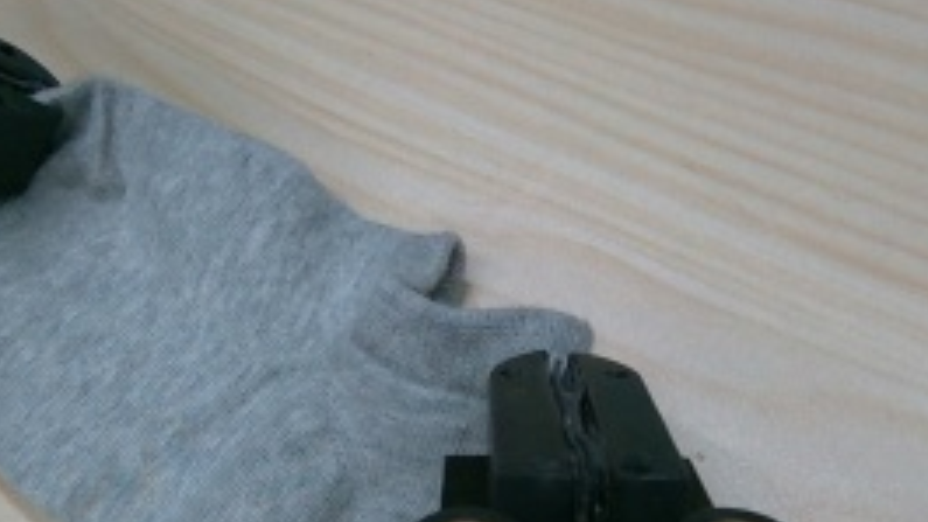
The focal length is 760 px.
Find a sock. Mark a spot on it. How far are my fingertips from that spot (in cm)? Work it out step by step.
Where the fingertips would meet: at (552, 411), depth ≈ 11.2 cm
Sock: at (190, 345), depth ≈ 13.7 cm
Ahead = object depth - fingertip depth = 13.7 - 11.2 = 2.5 cm
Right of the fingertips ≈ -6.3 cm
Down from the fingertips ≈ -1.0 cm
Straight-line distance = sqrt(ahead^2 + right^2 + down^2) = sqrt(2.5^2 + (-6.3)^2 + (-1.0)^2) = 6.9 cm
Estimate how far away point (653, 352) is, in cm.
13.8
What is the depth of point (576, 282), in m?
0.147
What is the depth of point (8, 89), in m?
0.140
